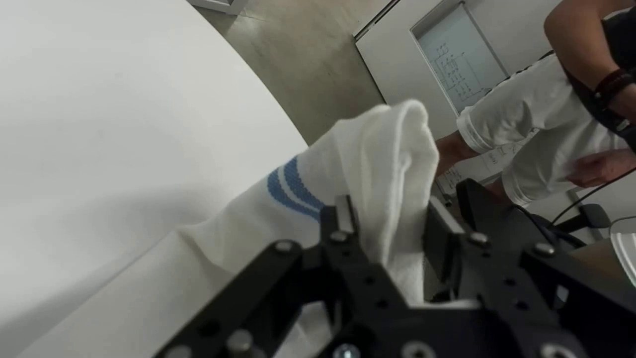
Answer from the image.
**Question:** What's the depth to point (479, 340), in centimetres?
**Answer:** 8.7 cm

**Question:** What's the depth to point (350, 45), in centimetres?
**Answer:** 241.8 cm

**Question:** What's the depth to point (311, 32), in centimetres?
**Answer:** 217.0 cm

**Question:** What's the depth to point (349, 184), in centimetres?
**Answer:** 16.5 cm

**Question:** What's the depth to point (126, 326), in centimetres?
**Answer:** 21.1 cm

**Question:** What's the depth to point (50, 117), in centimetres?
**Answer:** 24.3 cm

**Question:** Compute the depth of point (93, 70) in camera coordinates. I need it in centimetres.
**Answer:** 27.9 cm

